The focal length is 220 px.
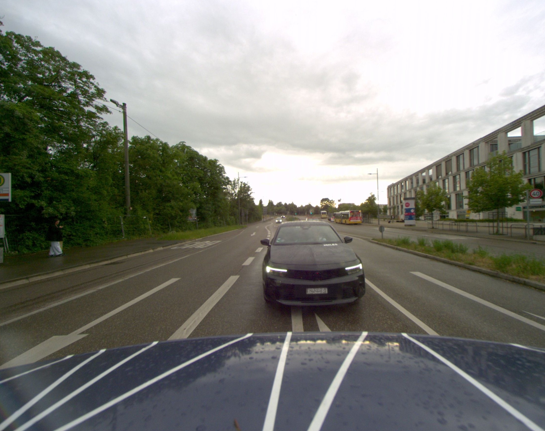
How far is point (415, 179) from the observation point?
65.4 metres

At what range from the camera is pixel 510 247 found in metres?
11.5

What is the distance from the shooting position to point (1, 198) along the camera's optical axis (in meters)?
8.61

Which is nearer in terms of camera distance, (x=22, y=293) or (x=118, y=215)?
(x=22, y=293)

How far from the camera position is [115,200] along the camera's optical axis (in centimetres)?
2073

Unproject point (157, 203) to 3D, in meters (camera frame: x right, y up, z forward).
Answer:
(-12.62, 1.28, 26.07)

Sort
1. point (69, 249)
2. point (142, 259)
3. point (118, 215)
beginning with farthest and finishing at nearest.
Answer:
point (118, 215)
point (69, 249)
point (142, 259)

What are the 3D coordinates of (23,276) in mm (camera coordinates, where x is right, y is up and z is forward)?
(-7836, -1954, 7732)

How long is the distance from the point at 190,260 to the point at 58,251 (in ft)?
19.9

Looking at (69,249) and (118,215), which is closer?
(69,249)

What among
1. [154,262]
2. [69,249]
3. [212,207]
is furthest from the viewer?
[212,207]

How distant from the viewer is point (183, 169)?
32.4m

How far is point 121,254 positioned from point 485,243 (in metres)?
21.3

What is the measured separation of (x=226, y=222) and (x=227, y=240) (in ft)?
92.6

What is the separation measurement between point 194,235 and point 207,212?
15.1 meters

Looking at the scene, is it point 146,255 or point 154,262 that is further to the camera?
point 146,255

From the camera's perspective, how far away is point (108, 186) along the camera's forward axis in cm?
1819

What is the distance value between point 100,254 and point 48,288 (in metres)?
5.49

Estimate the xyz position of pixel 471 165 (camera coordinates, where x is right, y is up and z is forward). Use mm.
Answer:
(38489, 9497, 40177)

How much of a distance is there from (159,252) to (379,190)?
122ft

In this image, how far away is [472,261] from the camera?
690 cm

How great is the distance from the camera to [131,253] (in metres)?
12.0

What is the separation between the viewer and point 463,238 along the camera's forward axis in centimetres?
1568
